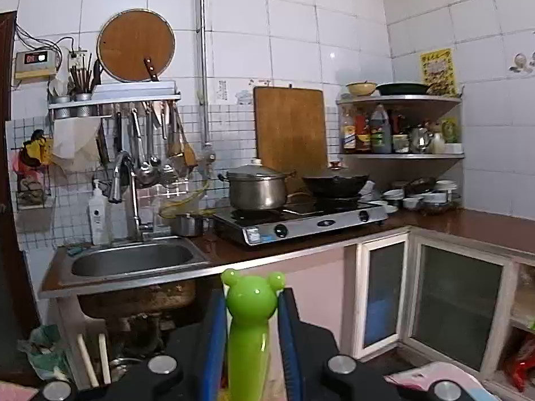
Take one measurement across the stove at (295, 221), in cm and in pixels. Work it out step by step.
Real size ~ 77.9 cm
Edges: (215, 230), (386, 212)
Size in pixels = sqrt((386 - 215)**2 + (230 - 212)**2) = 172 px
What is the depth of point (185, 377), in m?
0.079
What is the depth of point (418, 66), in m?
1.923
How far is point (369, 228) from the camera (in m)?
1.488
